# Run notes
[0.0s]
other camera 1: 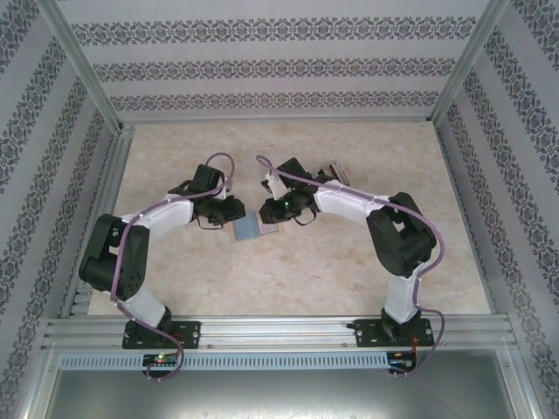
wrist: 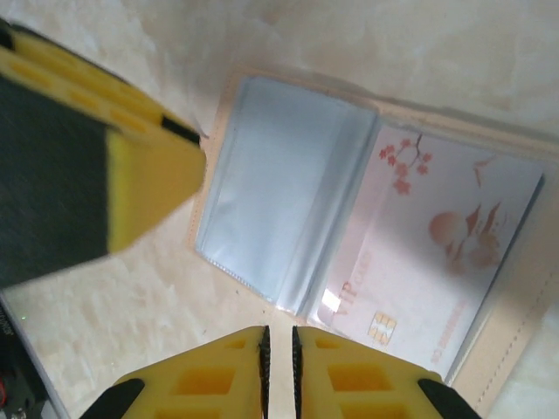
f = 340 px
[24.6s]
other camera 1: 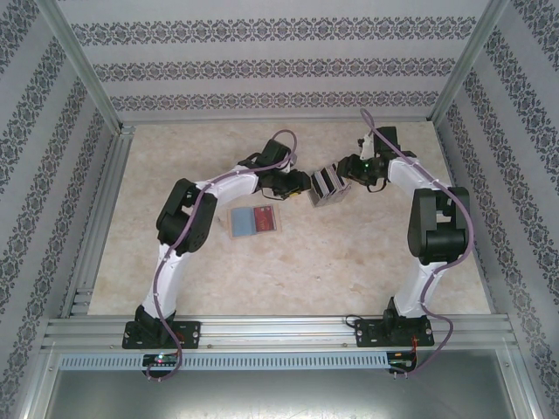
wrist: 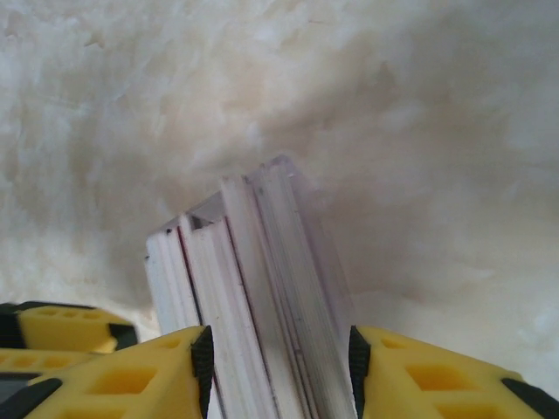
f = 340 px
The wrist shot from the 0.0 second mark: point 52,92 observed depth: 7.9 cm
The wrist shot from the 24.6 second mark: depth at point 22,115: 34.3 cm
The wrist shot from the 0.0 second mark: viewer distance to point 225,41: 18.2 cm
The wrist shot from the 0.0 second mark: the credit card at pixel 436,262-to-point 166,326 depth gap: 9.4 cm
